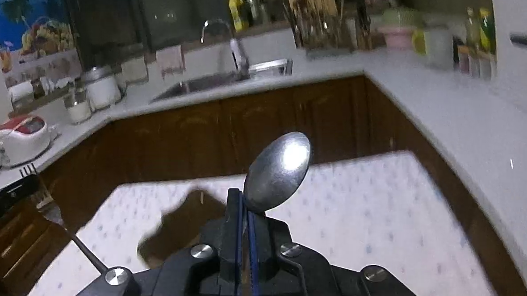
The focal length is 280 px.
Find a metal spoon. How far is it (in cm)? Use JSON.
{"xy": [275, 174], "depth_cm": 10.8}
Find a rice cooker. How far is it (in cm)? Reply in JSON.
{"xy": [23, 138], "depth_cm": 97.5}
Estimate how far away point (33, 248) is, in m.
0.847
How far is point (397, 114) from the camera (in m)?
0.773
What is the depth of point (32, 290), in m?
0.365
